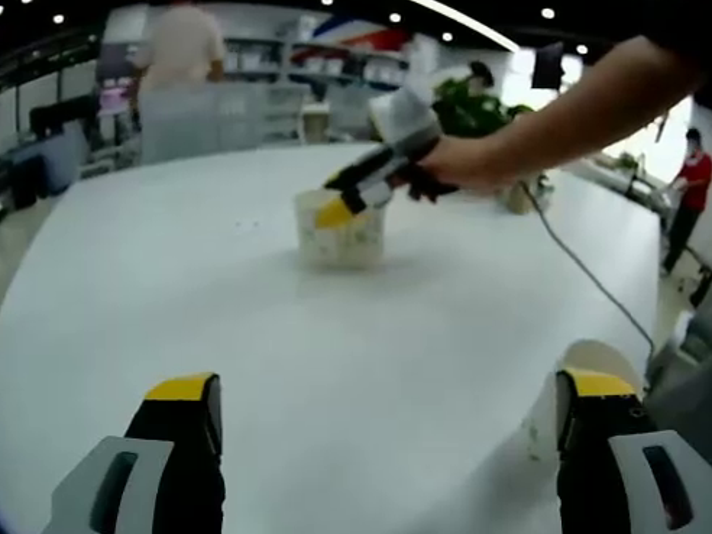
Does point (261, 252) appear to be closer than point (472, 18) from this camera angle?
Yes

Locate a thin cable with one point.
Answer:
[592,277]

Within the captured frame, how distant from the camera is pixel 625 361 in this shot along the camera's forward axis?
14.4cm

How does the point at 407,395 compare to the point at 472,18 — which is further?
the point at 472,18

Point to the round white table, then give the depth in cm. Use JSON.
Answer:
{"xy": [209, 311], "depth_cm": 32.0}

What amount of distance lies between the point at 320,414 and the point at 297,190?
20.91 inches

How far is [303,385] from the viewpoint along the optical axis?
10.15 inches

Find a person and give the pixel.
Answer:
(180, 48)

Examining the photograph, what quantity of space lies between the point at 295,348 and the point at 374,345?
0.079 m

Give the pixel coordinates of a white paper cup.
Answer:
[340,230]

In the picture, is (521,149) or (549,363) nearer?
(521,149)

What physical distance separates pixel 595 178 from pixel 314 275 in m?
3.198

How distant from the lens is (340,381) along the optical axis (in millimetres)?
266

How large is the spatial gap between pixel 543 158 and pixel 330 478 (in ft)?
1.111

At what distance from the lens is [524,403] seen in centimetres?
24.5

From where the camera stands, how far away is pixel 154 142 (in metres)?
0.800

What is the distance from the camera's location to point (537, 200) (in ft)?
2.275

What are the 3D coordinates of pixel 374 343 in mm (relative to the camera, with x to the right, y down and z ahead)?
(18, 79, 309)

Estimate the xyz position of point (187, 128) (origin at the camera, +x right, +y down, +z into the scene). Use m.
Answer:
(-0.582, -0.452, 0.851)

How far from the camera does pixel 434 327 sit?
1.099 ft

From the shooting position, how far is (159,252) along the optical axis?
15.91 inches
